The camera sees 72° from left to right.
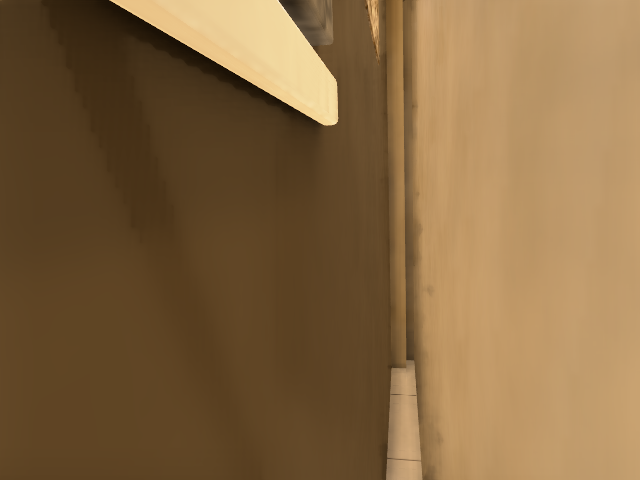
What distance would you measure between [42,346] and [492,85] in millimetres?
334

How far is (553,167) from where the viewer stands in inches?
7.90

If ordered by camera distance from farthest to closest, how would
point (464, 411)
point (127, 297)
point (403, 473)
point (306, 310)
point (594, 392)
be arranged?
point (403, 473) > point (464, 411) > point (306, 310) > point (594, 392) > point (127, 297)

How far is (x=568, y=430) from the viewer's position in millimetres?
186

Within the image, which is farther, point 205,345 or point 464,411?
point 464,411

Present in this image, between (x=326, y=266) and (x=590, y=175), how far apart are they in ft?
0.940

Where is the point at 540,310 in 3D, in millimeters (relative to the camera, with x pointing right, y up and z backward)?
(111, -35, -222)

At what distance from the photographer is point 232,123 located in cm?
19.3

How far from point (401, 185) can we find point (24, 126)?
2.530 m

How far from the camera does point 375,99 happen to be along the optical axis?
130.7cm

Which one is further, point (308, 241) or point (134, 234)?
point (308, 241)

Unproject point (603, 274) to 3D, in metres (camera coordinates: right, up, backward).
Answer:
(0.097, -0.012, -0.152)

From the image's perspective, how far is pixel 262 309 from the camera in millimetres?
231

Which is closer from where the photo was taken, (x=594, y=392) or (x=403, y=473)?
(x=594, y=392)

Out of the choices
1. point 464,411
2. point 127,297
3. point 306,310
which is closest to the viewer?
point 127,297

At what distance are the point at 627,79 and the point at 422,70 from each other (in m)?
1.330

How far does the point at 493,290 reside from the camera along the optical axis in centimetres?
33.6

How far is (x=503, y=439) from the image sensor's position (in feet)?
1.011

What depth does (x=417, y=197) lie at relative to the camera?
1.907 meters

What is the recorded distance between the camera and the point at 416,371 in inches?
92.61

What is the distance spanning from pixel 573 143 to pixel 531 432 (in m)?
0.157

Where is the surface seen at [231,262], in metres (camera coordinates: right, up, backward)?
(-0.038, -0.010, -0.190)

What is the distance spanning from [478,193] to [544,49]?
0.640ft
